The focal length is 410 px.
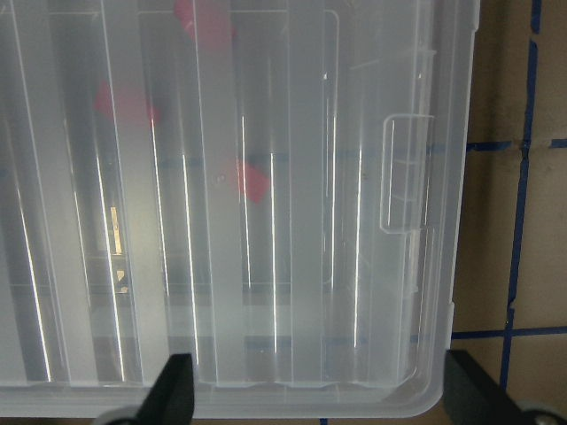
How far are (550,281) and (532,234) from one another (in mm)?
69

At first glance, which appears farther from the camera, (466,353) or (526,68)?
(526,68)

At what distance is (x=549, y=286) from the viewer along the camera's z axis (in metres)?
0.511

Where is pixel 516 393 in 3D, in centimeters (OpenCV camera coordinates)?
(30.6, 24.7, 54.7)

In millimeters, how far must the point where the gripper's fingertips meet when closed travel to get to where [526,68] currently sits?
442

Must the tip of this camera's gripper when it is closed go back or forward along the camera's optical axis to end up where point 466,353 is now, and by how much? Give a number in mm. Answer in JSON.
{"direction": "back", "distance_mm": 20}

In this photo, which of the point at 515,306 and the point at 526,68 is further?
the point at 515,306

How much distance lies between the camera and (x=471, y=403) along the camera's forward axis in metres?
0.122

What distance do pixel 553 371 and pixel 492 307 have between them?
13.2cm

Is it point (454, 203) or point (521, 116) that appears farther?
point (521, 116)

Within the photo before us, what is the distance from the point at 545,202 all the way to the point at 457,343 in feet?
0.679

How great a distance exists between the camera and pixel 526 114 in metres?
0.462

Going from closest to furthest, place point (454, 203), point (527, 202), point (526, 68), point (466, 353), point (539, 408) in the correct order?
point (466, 353) < point (454, 203) < point (526, 68) < point (527, 202) < point (539, 408)

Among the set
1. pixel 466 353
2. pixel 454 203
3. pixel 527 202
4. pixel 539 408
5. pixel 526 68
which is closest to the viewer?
pixel 466 353

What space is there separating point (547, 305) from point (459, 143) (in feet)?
1.216

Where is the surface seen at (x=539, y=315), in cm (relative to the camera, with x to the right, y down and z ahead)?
(32.0, 13.5, 52.0)

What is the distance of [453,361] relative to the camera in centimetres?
13.6

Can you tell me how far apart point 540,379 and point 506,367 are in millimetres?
53

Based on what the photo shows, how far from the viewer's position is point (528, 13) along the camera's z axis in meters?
0.438

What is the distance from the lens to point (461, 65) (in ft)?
0.865

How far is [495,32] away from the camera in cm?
44.2

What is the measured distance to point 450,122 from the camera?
0.265 meters

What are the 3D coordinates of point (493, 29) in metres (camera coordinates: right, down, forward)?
(0.221, -0.195, 0.441)

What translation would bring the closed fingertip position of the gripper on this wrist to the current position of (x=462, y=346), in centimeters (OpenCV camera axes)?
(21.5, 11.7, 37.0)

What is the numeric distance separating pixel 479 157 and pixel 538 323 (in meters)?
0.235

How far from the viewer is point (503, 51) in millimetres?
447

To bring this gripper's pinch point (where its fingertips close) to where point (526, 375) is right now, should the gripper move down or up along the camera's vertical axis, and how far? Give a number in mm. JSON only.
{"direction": "down", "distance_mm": 161}
